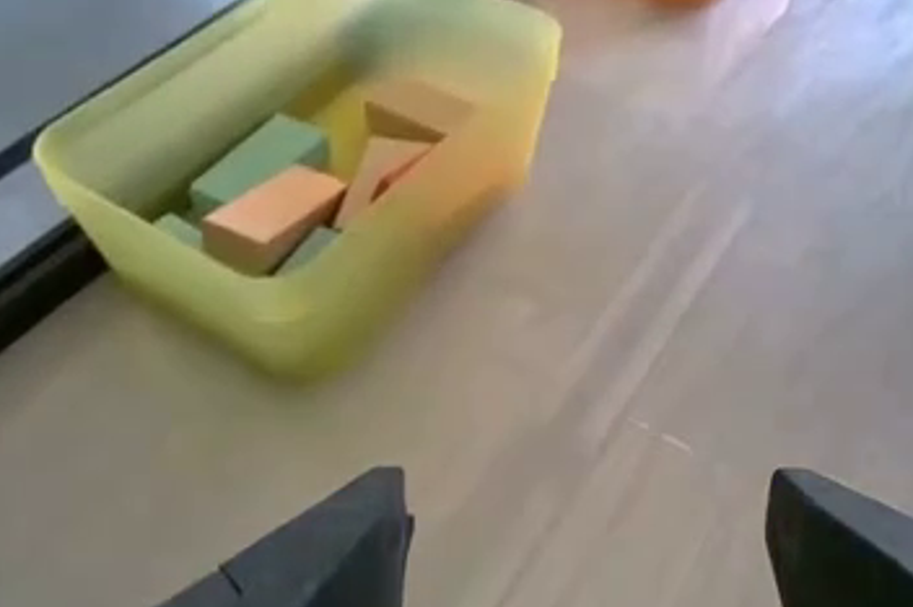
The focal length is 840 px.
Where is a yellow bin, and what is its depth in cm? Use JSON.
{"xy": [364, 19], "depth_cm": 40.5}
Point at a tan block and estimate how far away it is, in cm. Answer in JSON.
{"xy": [416, 112], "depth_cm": 39.3}
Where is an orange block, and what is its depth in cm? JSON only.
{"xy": [255, 229], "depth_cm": 32.7}
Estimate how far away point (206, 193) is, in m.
0.36
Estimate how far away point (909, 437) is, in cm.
31.0
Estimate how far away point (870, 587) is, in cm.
8.0
